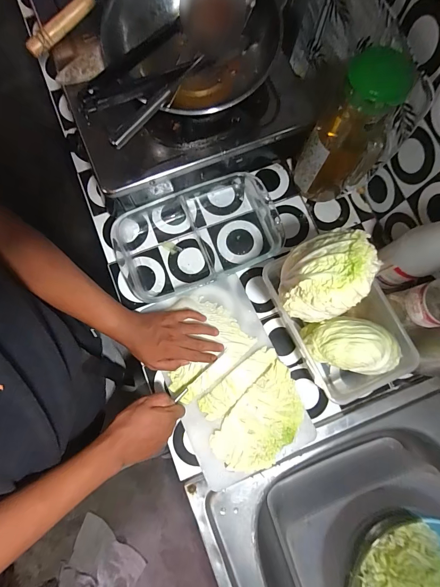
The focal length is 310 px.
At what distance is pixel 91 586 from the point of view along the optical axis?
113.4 cm

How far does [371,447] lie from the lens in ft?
1.958

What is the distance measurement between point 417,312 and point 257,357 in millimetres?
250

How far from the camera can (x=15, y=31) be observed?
162.5 cm

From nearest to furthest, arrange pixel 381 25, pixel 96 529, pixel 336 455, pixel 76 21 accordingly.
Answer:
pixel 381 25 < pixel 76 21 < pixel 336 455 < pixel 96 529

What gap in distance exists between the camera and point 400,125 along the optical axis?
469 mm

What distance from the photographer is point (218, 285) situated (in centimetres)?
57.9

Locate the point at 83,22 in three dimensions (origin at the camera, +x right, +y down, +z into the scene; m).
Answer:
(-0.230, -0.456, 0.530)

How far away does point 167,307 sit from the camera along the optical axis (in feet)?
1.875

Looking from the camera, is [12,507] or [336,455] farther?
[336,455]

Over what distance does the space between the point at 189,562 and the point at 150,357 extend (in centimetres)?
108.1

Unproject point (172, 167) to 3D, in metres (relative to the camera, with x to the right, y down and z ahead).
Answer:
(-0.075, -0.199, 0.498)

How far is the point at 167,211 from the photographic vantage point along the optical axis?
59.6cm

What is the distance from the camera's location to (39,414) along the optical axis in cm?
32.9

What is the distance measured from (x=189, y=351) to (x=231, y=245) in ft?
0.696

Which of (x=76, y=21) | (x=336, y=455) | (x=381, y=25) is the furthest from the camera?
(x=336, y=455)

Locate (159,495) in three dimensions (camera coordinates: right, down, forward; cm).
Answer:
(-23.2, 77.6, 121.0)

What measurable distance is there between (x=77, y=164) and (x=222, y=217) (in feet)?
1.002

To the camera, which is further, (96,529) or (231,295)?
(96,529)

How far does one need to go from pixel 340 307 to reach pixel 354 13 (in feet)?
1.458

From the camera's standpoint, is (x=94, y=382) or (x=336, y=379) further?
(x=336, y=379)

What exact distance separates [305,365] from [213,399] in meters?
0.173

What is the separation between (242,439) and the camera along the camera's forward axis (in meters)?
0.513
